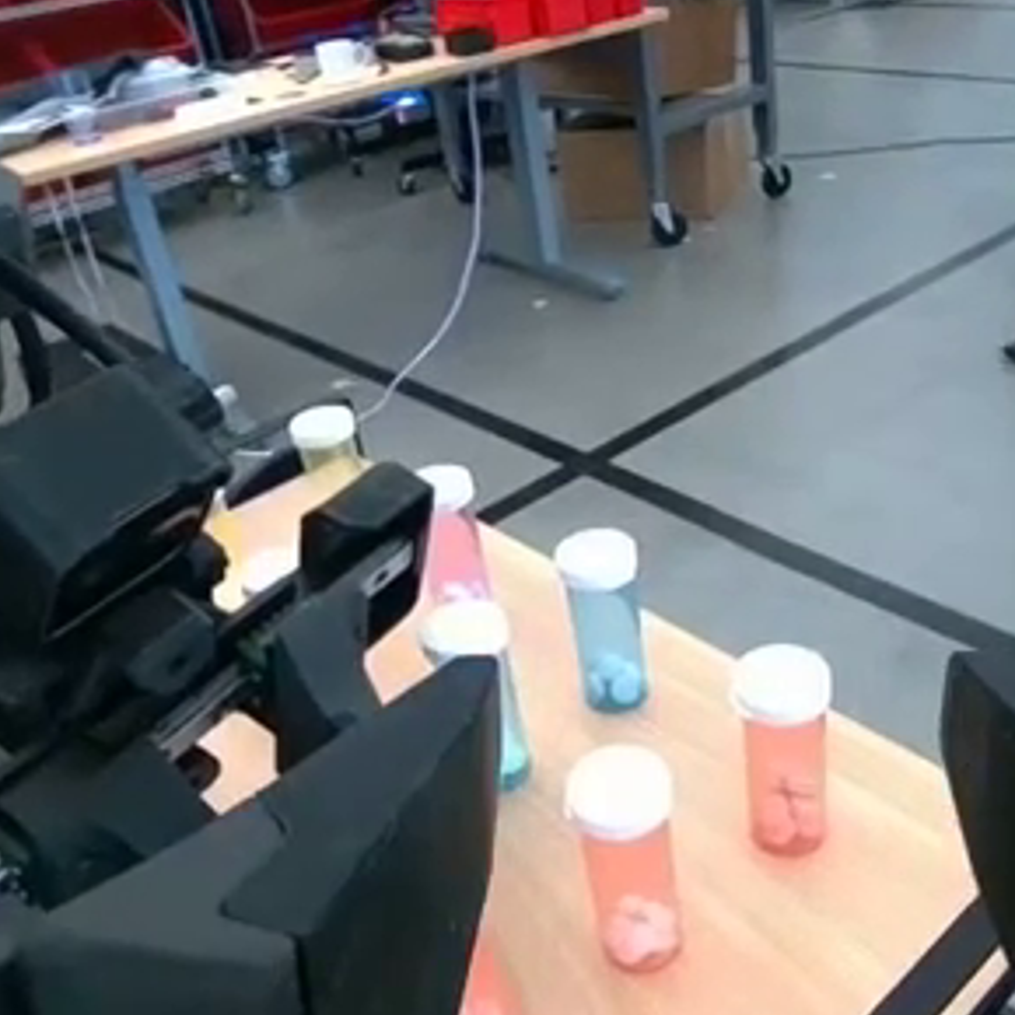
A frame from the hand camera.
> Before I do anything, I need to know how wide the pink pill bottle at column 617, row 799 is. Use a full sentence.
The breadth of the pink pill bottle at column 617, row 799 is about 21 millimetres.
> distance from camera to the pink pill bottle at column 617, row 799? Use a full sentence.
The range from the camera to the pink pill bottle at column 617, row 799 is 278 millimetres.
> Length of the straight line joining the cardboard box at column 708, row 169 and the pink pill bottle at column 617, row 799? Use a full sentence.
Measured in 3D, the distance from the cardboard box at column 708, row 169 to the pink pill bottle at column 617, row 799 is 3742 millimetres.
